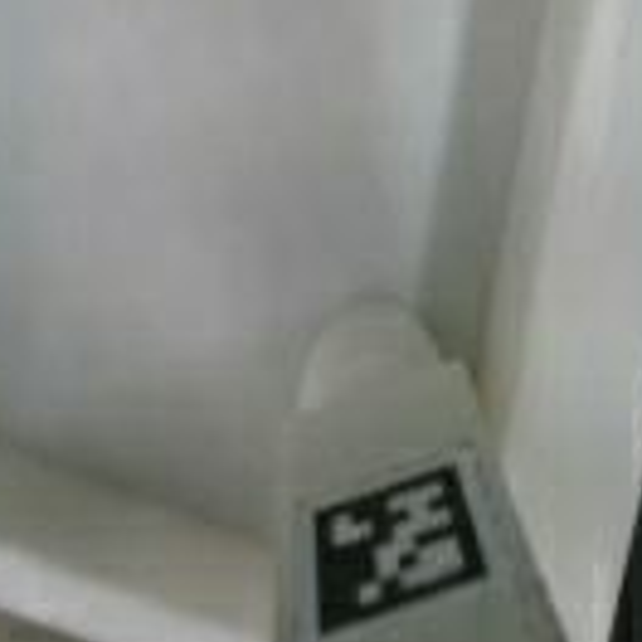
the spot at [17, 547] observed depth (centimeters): 13.7
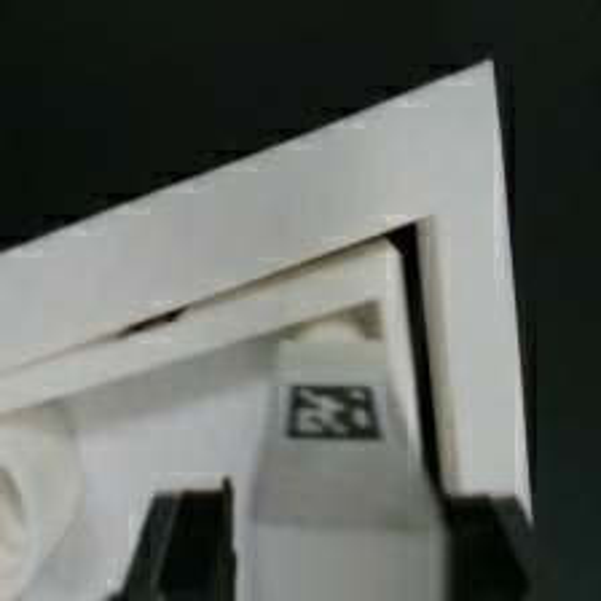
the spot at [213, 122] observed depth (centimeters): 15.0
